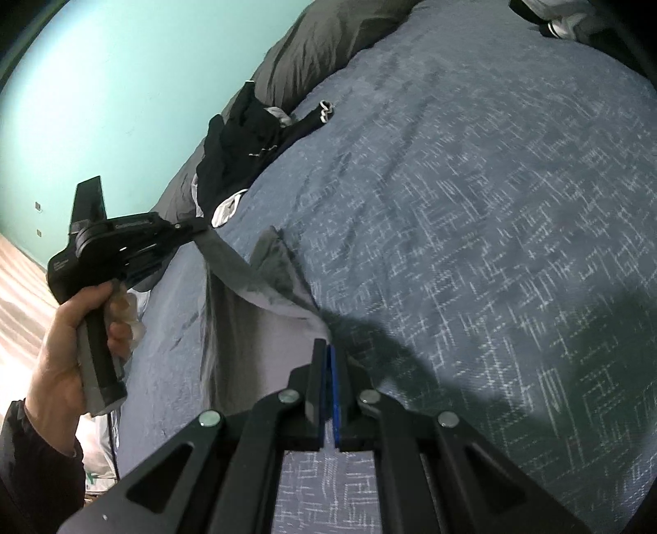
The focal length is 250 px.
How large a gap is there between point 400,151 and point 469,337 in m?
0.179

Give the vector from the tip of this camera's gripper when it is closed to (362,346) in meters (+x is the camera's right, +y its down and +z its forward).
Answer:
(0.022, 0.004, 0.032)

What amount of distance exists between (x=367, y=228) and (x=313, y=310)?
79mm

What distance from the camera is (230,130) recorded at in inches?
23.49

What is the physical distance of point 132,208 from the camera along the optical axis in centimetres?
103.5

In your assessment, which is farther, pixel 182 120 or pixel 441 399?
pixel 182 120

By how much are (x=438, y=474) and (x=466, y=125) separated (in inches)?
9.23

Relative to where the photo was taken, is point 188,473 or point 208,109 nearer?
point 188,473

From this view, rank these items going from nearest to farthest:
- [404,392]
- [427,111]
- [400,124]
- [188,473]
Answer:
[188,473] → [404,392] → [427,111] → [400,124]

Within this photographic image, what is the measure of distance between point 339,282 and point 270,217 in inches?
8.07

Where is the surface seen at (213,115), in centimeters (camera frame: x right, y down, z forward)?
(-48.1, -71.2, 81.5)

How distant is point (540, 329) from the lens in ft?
0.273

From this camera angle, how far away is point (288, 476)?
0.496ft

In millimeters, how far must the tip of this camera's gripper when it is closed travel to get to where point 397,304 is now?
54

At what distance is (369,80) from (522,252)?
0.449 m

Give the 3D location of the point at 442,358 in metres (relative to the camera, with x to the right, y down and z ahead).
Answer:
(0.059, 0.038, 0.117)

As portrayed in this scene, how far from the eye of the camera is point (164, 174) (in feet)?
3.125

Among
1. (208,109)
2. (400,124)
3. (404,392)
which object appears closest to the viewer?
(404,392)

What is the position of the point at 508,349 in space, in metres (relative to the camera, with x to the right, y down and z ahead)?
(0.083, 0.030, 0.092)

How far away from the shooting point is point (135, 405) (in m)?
0.599

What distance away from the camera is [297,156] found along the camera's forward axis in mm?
405

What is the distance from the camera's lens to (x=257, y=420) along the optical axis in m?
0.067

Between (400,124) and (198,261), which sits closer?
(400,124)

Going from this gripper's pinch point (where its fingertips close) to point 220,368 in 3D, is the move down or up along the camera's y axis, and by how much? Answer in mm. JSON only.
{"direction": "down", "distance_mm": 46}

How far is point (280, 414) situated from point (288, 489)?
13.6 cm

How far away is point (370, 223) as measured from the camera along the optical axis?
20.0 centimetres

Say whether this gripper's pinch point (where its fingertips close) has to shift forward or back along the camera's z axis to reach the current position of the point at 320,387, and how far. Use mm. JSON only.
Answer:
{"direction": "back", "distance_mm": 41}
